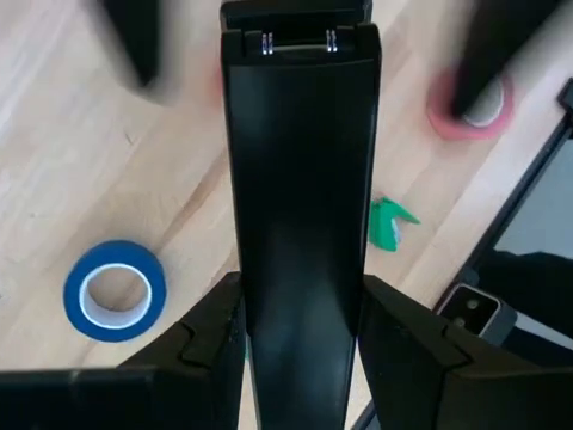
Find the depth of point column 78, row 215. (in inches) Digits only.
9.3
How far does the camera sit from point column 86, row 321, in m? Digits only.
0.220
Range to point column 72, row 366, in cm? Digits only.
24.7
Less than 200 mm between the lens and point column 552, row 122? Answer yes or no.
No
